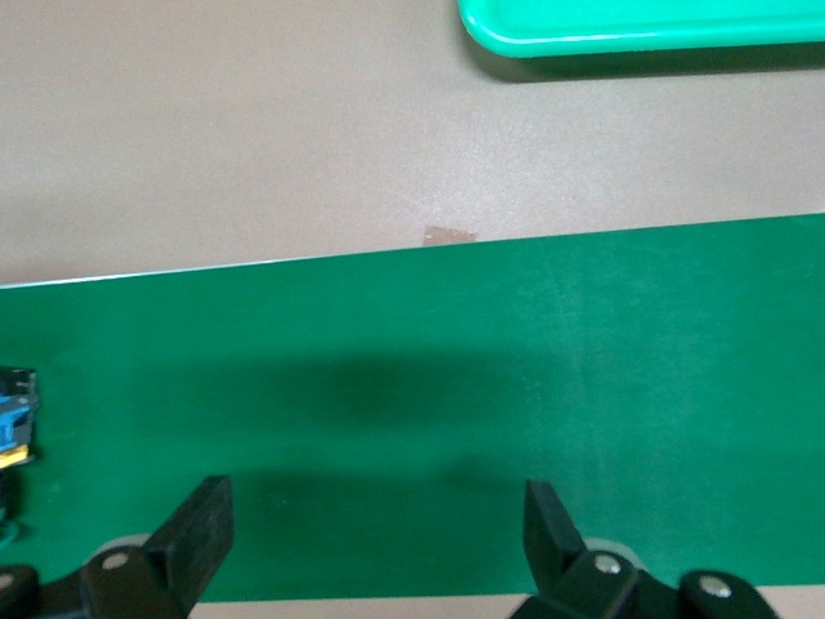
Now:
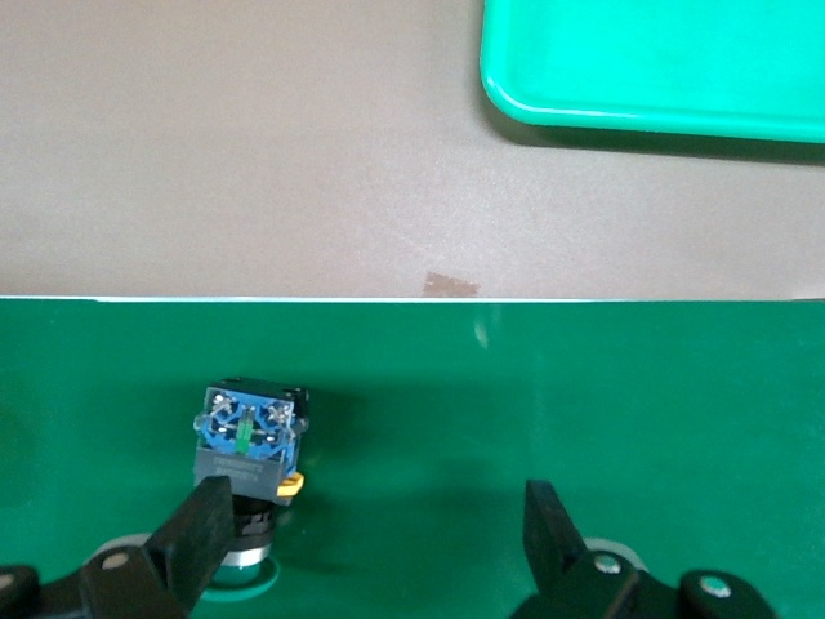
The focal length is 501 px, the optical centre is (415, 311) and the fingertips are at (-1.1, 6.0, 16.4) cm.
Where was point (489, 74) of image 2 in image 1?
[468, 10]
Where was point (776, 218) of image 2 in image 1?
[793, 131]
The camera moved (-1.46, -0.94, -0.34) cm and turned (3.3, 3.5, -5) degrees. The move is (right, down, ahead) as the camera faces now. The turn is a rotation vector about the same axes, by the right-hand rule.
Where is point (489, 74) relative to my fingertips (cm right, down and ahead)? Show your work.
Same point in image 1: (468, 10)
Lens distortion: small
With the camera's turn undone = (468, 10) rotated by (-3.3, -3.5, 5) degrees = (460, 54)
Parallax in x = 460 - 489 = -29 px
Pixels from centre = 460 - 415 = 45 px
Depth = (focal length * move right - pixels from centre * move ahead) / parallax = (501 * (-1.46) - 45 * (-0.34)) / (-29) = (-731.46 - (-15.3)) / (-29) = -716.16 / (-29) = 24.7 cm
Right of the camera = (x - centre x) * depth / focal length = (489 - 415) * 24.7 / 501 = 3.6 cm
Down from the camera = (y - centre y) * depth / focal length = (74 - 311) * 24.7 / 501 = -11.7 cm
Offset = (right, down, depth) - fingertips = (3.6, -11.7, 24.7) - (-1.1, 6.0, 16.4) = (4.7, -17.7, 8.3) cm
If I closed now, would that point be between the fingertips? no
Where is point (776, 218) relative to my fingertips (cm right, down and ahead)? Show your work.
Same point in image 1: (793, 131)
Lens distortion: small
With the camera's turn undone = (793, 131) rotated by (-3.3, -3.5, 5) degrees = (753, 200)
Parallax in x = 753 - 776 = -23 px
Pixels from centre = 753 - 415 = 338 px
Depth = (focal length * move right - pixels from centre * move ahead) / parallax = (501 * (-1.46) - 338 * (-0.34)) / (-23) = (-731.46 - (-114.92)) / (-23) = -616.54 / (-23) = 26.8 cm
Right of the camera ≈ 19.6 cm
Down from the camera ≈ -5.1 cm
Offset = (right, down, depth) - fingertips = (19.6, -5.1, 26.8) - (-1.1, 6.0, 16.4) = (20.7, -11.1, 10.4) cm
If I closed now, would that point be between the fingertips? no
